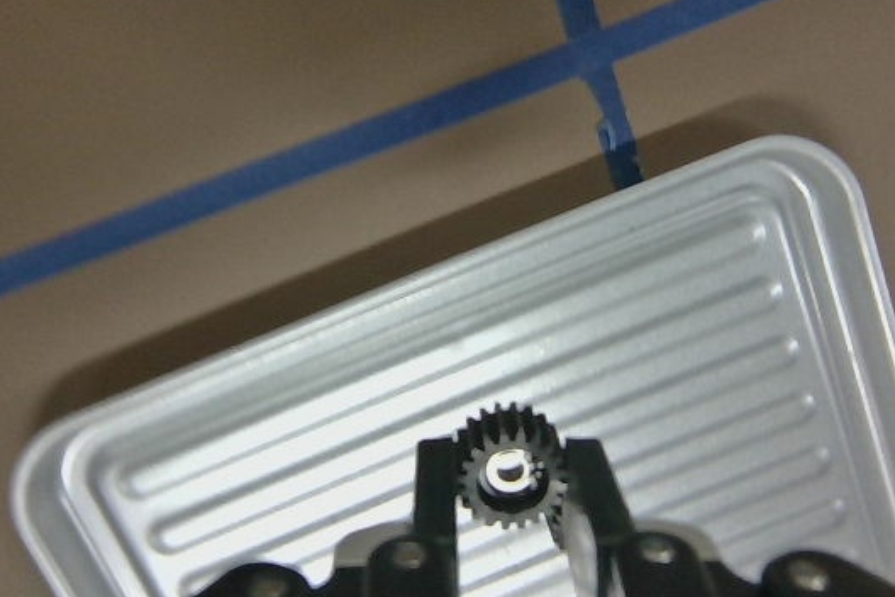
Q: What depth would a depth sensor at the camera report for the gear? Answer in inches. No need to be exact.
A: 6 in.
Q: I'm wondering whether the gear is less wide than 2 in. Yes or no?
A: Yes.
